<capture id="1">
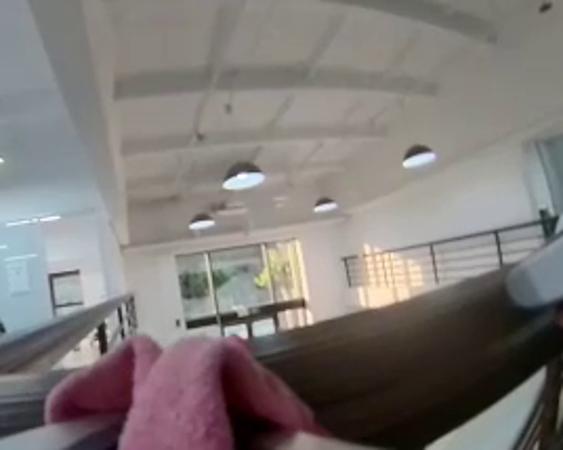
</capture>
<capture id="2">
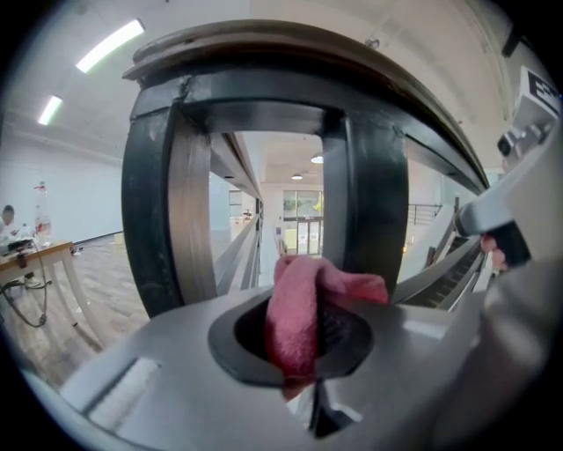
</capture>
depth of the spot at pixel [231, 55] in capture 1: 12.8 ft
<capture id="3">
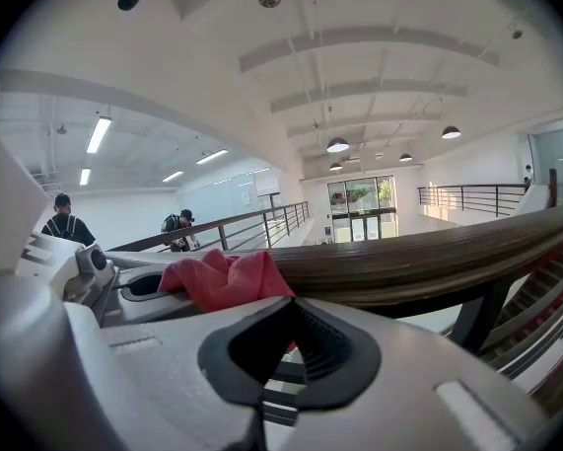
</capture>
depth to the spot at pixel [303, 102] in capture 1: 17.8 ft
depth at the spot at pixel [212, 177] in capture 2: 13.7 ft
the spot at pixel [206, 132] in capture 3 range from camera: 5.4 ft
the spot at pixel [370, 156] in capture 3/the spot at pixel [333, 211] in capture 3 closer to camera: the spot at pixel [370, 156] in capture 3
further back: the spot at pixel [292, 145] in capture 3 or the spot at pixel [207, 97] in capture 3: the spot at pixel [292, 145] in capture 3
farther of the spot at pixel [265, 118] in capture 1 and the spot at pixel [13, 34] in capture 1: the spot at pixel [265, 118] in capture 1
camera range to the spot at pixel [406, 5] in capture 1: 12.2 ft
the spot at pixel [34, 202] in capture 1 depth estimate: 12.4 ft
